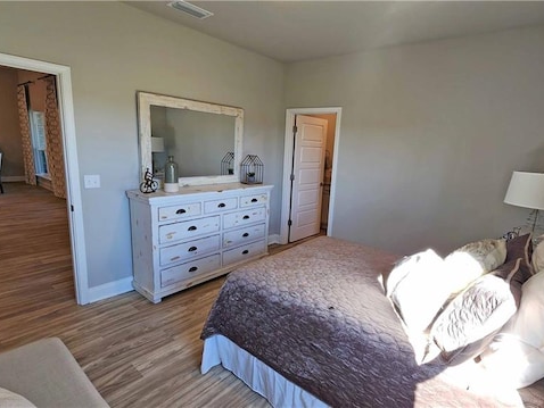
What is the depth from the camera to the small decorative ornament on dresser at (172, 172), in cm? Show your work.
Edge pixels: (171, 155), (171, 192)
True size across the line of sight ≈ 36.6 cm
Size in the image = 192 − 155 = 37 px
Focal length ≈ 310 px
Distance from the camera = focal length × true size ÷ size in the image = 310 × 36.6 ÷ 37 = 306.6 cm
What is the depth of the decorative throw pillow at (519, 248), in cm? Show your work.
Edge pixels: (527, 233), (527, 264)
True size across the line of sight ≈ 18.9 cm
Size in the image = 264 − 233 = 31 px
Distance from the camera = focal length × true size ÷ size in the image = 310 × 18.9 ÷ 31 = 189.0 cm
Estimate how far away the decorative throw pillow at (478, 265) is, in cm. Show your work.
Edge pixels: (449, 275), (505, 240)
True size across the line of sight ≈ 34.4 cm
Size in the image = √((505 − 449)² + (275 − 240)²) = 66 px
Distance from the camera = focal length × true size ÷ size in the image = 310 × 34.4 ÷ 66 = 161.6 cm
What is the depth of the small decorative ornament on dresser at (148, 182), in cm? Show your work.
Edge pixels: (148, 168), (148, 193)
True size across the line of sight ≈ 24.9 cm
Size in the image = 193 − 168 = 25 px
Distance from the camera = focal length × true size ÷ size in the image = 310 × 24.9 ÷ 25 = 308.8 cm
